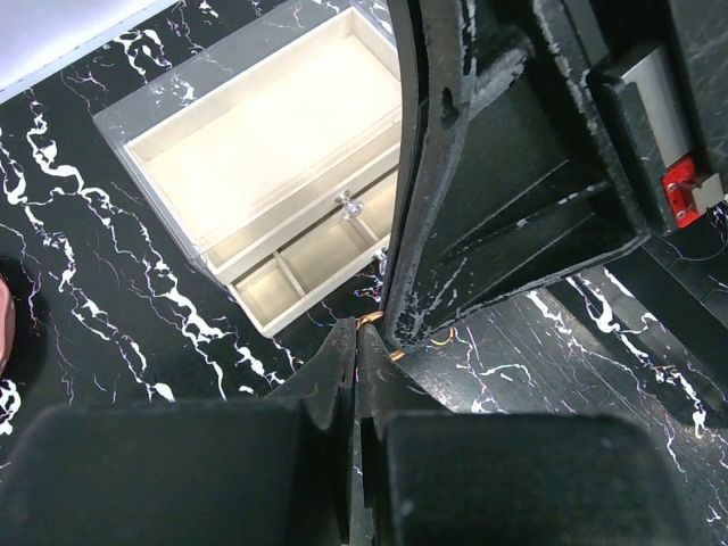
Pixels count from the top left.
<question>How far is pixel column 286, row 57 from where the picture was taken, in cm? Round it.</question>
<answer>Approx. 36 centimetres</answer>
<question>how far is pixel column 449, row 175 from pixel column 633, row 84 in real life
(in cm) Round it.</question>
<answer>Approx. 4 centimetres</answer>
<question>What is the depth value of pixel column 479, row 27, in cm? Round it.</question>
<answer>Approx. 9 centimetres</answer>
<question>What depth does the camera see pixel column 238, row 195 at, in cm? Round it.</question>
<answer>Approx. 32 centimetres</answer>
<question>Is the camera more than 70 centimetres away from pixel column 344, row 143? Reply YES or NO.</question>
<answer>NO</answer>
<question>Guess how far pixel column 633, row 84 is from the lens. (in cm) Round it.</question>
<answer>Approx. 9 centimetres</answer>
